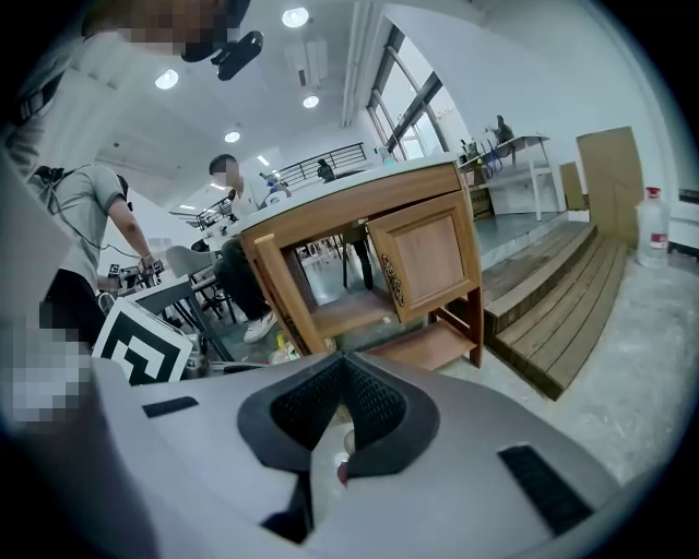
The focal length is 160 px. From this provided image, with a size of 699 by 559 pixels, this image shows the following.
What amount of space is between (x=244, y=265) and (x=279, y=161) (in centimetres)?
620.7

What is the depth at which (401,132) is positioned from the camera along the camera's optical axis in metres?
3.431

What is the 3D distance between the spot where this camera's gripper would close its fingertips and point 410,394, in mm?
59

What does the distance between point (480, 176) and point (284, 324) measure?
2.729m

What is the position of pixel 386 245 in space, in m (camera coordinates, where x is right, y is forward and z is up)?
(0.087, 0.360, 0.065)

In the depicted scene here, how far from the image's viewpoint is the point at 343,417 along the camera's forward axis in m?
0.483

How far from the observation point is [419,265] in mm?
383

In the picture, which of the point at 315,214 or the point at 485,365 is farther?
the point at 485,365

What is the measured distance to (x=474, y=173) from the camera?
1660 millimetres

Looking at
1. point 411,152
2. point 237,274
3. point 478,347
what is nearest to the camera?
point 478,347

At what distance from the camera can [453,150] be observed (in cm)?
236.4

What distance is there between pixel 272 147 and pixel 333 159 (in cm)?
228.9

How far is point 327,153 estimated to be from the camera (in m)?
5.239

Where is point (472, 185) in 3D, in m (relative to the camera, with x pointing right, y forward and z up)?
(1.685, 1.732, 1.202)

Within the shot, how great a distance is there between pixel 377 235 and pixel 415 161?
200 mm

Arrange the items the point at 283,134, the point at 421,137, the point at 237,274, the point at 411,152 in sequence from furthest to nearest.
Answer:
the point at 283,134
the point at 411,152
the point at 421,137
the point at 237,274

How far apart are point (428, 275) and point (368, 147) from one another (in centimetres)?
651.7

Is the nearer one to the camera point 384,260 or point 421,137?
point 384,260

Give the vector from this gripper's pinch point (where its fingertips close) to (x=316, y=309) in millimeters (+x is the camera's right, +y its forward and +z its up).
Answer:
(-111, 498, -81)

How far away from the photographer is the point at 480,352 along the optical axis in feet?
1.586

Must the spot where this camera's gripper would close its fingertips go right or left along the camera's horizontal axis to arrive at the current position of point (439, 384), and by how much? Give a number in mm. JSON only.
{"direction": "right", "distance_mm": 49}

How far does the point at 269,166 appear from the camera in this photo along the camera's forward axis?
500.2cm

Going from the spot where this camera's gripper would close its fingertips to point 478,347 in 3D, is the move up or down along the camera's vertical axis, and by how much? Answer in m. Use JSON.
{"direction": "down", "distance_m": 0.222}

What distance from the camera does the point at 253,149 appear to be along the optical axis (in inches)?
176.47

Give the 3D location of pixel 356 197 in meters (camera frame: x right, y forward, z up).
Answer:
(0.020, 0.334, 0.166)

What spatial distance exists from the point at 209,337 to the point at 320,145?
675.7cm

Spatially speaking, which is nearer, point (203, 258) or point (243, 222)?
point (243, 222)
